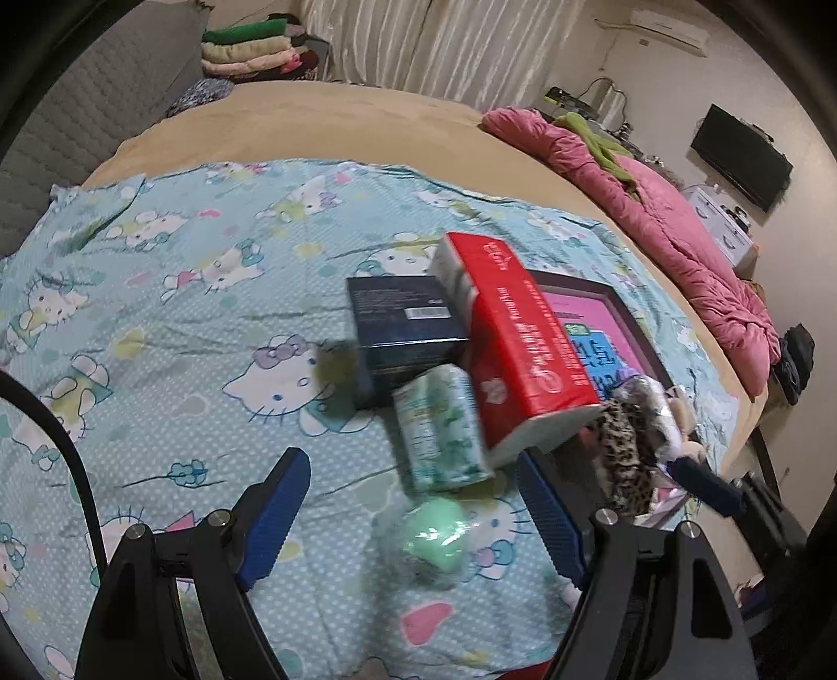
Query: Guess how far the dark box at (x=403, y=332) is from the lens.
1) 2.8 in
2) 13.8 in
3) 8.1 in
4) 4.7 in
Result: 3) 8.1 in
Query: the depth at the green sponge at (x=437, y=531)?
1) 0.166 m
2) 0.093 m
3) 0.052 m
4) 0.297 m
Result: 1) 0.166 m
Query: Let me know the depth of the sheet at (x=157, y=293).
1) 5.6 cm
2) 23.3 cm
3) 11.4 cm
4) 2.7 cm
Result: 2) 23.3 cm
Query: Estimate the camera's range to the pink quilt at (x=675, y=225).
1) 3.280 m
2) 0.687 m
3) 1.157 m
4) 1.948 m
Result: 2) 0.687 m
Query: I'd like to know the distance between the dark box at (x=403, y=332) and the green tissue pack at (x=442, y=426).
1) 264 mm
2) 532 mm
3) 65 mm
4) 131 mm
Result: 3) 65 mm
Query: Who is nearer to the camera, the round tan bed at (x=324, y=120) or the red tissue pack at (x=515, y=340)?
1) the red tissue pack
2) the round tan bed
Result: 1) the red tissue pack
